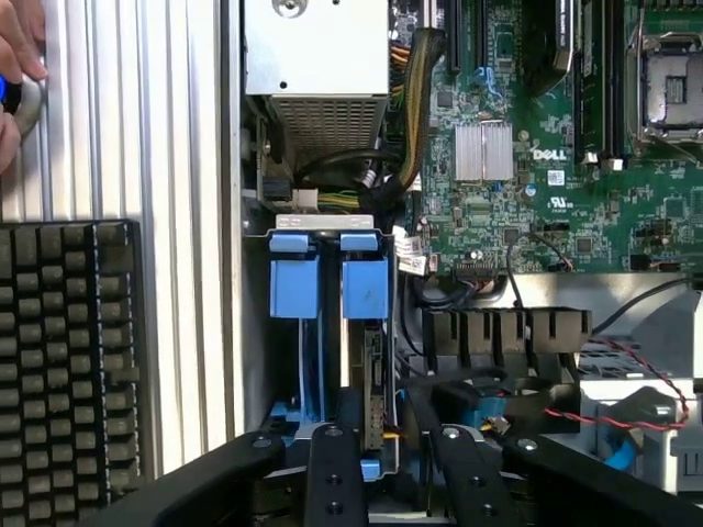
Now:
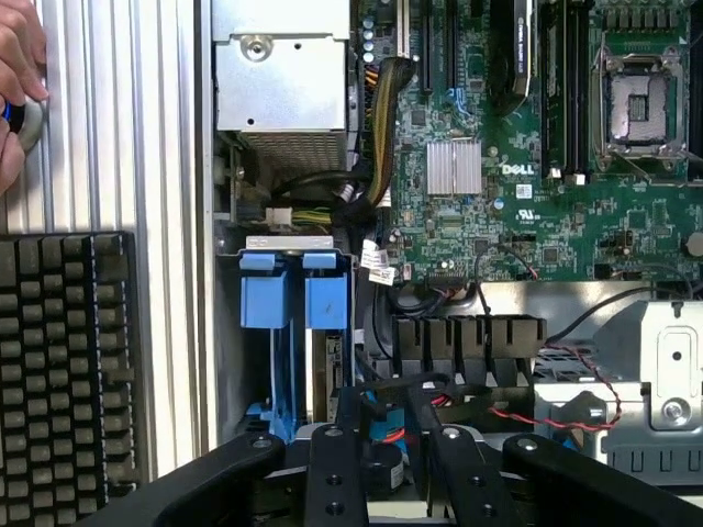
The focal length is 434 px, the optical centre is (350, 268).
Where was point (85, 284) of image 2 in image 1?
[87, 276]
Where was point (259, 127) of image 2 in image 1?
[292, 92]
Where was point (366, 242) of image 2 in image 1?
[395, 228]
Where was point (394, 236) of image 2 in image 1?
[421, 224]
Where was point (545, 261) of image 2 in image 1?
[578, 252]
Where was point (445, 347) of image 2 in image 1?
[483, 341]
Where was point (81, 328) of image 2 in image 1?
[83, 324]
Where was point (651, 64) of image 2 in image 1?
[690, 43]
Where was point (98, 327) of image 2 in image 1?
[101, 323]
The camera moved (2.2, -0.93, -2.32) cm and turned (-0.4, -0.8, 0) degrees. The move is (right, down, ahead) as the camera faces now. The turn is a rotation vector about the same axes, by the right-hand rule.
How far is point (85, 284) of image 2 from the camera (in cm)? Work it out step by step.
Same point in image 1: (87, 276)
Lens distortion: small
Corrected for the turn = (87, 276) rotated by (0.4, 0.8, 0) degrees = (95, 273)
Shift in y = 273 - 284 = -11 px
Pixels from centre = 273 - 268 = 5 px
Depth = (focal length * move down - pixels from centre * move ahead) / shift = (434 * (-0.93) - 5 * (-2.32)) / (-11) = (-403.62 - (-11.6)) / (-11) = -392.02 / (-11) = 35.6 cm
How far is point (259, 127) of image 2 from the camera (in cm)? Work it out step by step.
Same point in image 1: (292, 92)
Lens distortion: small
Corrected for the turn = (292, 92) rotated by (0.4, 0.8, 0) degrees = (298, 89)
Shift in x = 298 - 259 = 39 px
Pixels from centre = 298 - 350 = -52 px
Depth = (focal length * move right - pixels from centre * move ahead) / shift = (434 * 2.2 - (-52) * (-2.32)) / 39 = (954.8 - 120.64) / 39 = 834.16 / 39 = 21.4 cm
